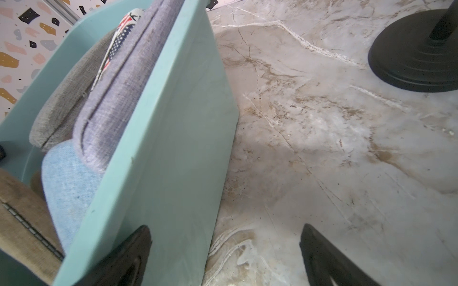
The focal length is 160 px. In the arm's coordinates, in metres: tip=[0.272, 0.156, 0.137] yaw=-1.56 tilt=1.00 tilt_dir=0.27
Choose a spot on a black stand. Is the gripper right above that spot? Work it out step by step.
Black stand: at (412, 58)
Spot straight below the gripper: (263, 233)
Gap right in the image ≈ 0.202 m
Gap up in the image ≈ 0.176 m
Image right, in the arm's axes = (cos(yaw), sin(yaw)) = (cos(-1.56), sin(-1.56)) = (0.011, -1.000)
Image up, in the arm's axes = (-sin(yaw), cos(yaw)) = (1.000, 0.011)
Move = gap right · image right + gap up · image up = 0.202 · (0.011, -1.000) + 0.176 · (1.000, 0.011) = (0.178, -0.200) m
Target = tip + move = (0.272, 0.156) + (0.178, -0.200) = (0.450, -0.044) m
Distance to move = √(0.178² + (-0.200)²) = 0.268 m
Lined up (within 0.02 m)? 0.268 ≥ 0.02, so no
